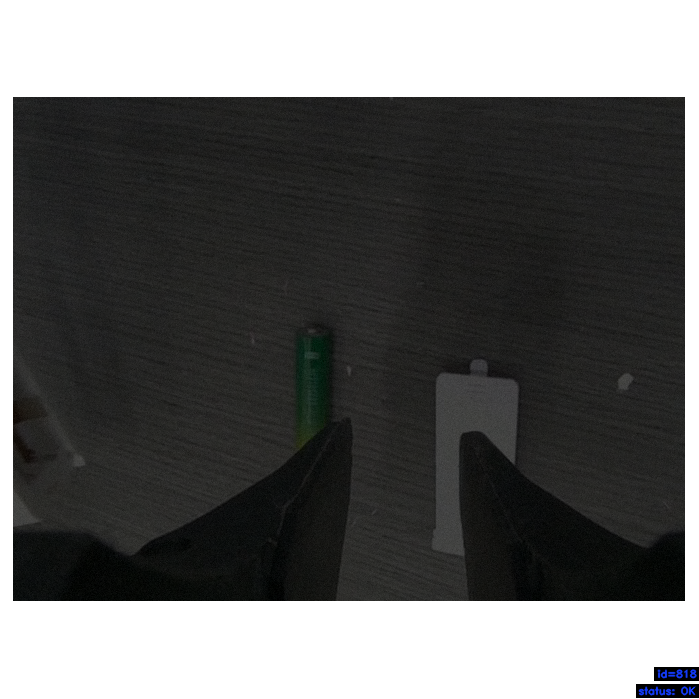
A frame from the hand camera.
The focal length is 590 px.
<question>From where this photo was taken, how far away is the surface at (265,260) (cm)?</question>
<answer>18.7 cm</answer>
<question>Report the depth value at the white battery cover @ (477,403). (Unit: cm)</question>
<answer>16.7 cm</answer>
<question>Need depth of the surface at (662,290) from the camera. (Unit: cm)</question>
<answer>13.9 cm</answer>
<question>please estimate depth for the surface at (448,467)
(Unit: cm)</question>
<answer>17.8 cm</answer>
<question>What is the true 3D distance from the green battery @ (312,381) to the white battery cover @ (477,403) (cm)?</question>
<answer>5.2 cm</answer>
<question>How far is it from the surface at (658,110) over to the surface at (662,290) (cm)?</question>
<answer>4.2 cm</answer>
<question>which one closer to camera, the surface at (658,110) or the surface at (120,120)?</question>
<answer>the surface at (658,110)</answer>
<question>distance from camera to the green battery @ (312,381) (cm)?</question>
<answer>18.5 cm</answer>
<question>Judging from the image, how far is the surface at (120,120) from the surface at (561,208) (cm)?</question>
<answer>13.8 cm</answer>
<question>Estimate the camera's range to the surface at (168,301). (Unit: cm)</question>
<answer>20.8 cm</answer>
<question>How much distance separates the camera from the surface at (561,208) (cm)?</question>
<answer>14.5 cm</answer>
